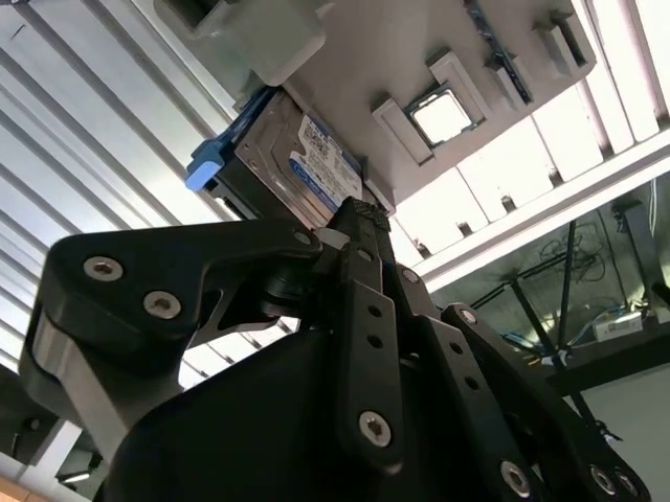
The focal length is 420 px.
### between the spot at pixel x=566, y=242 and the spot at pixel x=567, y=69 which is further from camera
Return JSON.
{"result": "spot at pixel x=566, y=242"}

### Determine whether the spot at pixel x=220, y=391 is positioned at a distance of less than 3 centimeters from the camera. Return JSON.
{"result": false}

### I want to know how far the spot at pixel x=563, y=321 is from the spot at pixel x=567, y=69. In centimetres, please. No need to be exact. Return JSON.
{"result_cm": 104}

### Is the spot at pixel x=642, y=138 at less than 14 centimeters from the camera? Return JSON.
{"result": false}

### Guess how far the spot at pixel x=563, y=321 is from the lens. In centimetres, please. No need to be exact. Return JSON.
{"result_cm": 112}

### Judge whether the spot at pixel x=343, y=91 lies more than 12 centimeters away from the camera. Return JSON.
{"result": true}

### So how far away from us is the spot at pixel x=526, y=70 in this picture, in centimetres? No need to be exact. Return JSON.
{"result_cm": 26}

